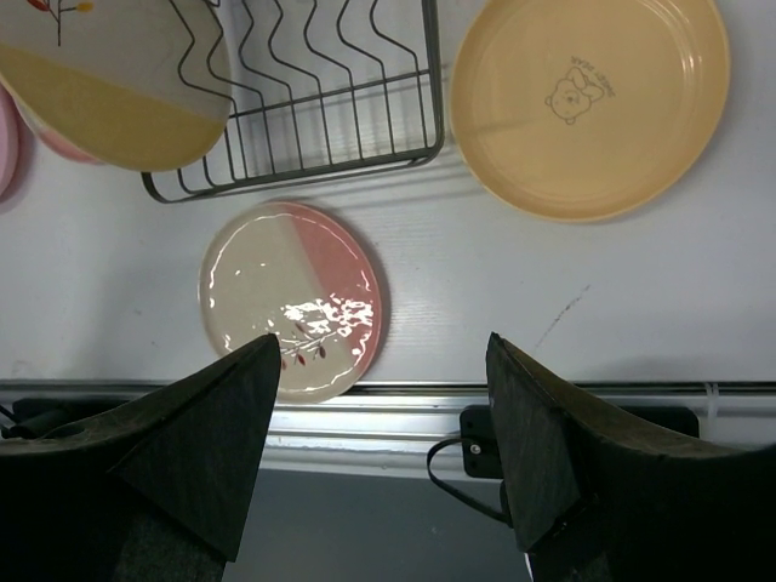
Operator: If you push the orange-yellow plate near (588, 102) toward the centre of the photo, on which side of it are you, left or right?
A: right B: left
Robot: A: right
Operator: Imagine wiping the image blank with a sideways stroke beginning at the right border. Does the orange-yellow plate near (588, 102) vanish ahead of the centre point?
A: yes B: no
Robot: A: yes
